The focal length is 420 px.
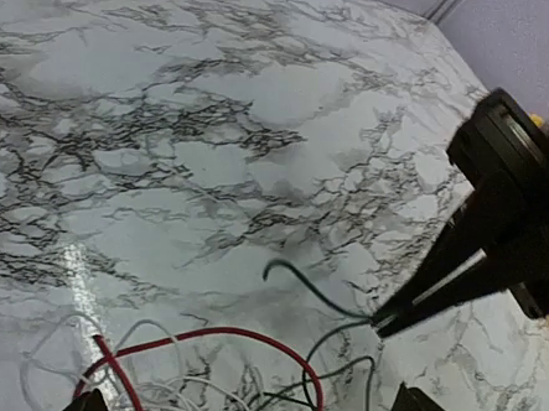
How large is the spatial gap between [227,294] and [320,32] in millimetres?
376

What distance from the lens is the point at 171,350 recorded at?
0.709ft

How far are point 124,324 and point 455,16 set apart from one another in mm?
911

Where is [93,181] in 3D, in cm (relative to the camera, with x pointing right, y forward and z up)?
(-11.3, 24.5, 1.5)

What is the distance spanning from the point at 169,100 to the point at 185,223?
10.8 centimetres

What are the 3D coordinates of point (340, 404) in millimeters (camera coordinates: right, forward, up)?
(43, 247, -127)

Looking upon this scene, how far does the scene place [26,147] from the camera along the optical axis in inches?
9.14

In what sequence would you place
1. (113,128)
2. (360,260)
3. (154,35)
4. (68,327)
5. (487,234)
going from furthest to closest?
(154,35)
(360,260)
(113,128)
(68,327)
(487,234)

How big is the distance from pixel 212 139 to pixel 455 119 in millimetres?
407

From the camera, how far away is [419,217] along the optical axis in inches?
15.34

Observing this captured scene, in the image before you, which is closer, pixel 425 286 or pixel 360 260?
pixel 425 286

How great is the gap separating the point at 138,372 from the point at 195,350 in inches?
1.39

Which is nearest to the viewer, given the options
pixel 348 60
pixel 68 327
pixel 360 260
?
pixel 68 327

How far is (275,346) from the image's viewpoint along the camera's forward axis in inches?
9.77

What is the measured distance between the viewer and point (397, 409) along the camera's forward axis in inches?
3.73

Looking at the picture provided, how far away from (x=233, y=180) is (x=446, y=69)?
538 mm

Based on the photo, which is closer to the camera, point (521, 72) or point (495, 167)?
point (495, 167)

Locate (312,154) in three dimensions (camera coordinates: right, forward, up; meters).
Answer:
(0.033, 0.360, 0.044)

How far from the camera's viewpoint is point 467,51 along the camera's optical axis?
805 millimetres

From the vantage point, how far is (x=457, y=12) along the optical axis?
0.80m

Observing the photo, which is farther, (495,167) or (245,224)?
(245,224)

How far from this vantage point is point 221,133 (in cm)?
32.1

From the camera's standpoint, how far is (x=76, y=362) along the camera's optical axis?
0.19 m
